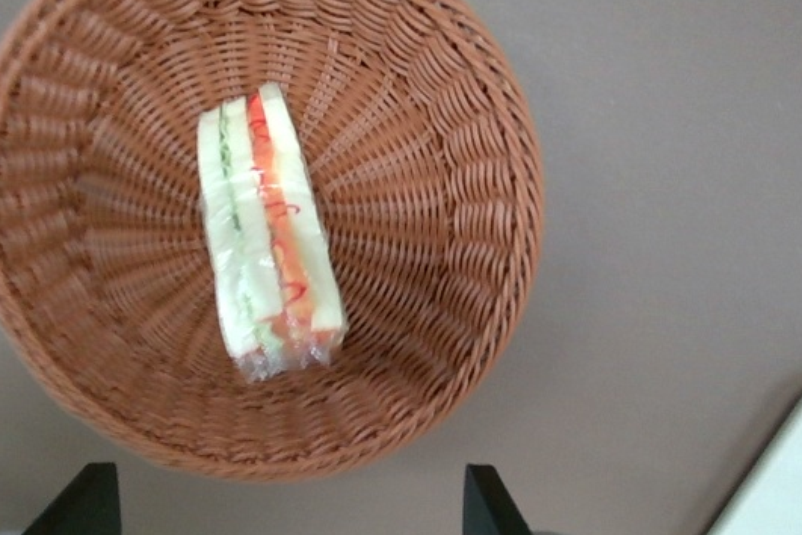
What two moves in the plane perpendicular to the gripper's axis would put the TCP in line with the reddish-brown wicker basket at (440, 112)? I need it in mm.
Go 67 mm to the right and 118 mm up.
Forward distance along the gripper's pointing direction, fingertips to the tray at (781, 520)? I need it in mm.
Around 203 mm forward.
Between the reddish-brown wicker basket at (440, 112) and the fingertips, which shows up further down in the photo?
In the photo, the fingertips appear further down.
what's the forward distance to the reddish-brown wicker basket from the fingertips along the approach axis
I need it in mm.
171 mm in the pointing direction.
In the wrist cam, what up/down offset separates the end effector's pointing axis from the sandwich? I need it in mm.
55 mm up relative to the gripper axis.
